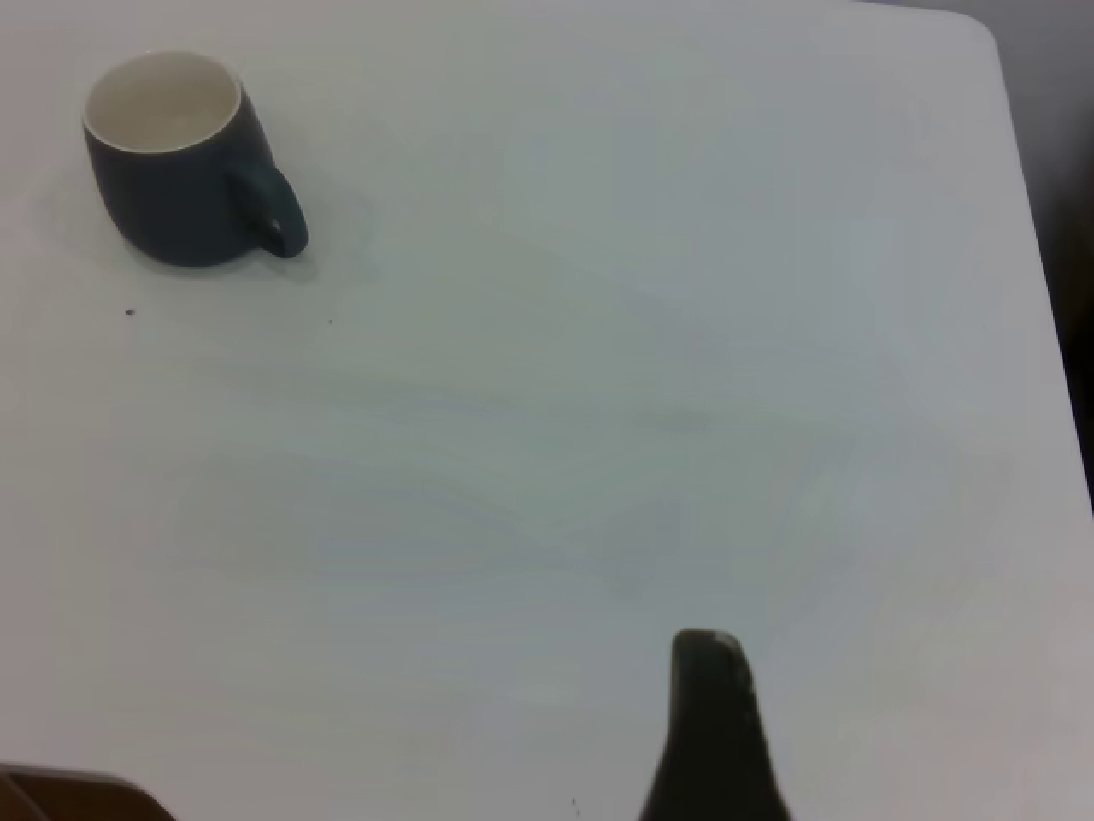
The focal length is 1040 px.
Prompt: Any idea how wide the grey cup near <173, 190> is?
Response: 9.4cm

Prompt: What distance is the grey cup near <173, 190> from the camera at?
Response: 53.9cm

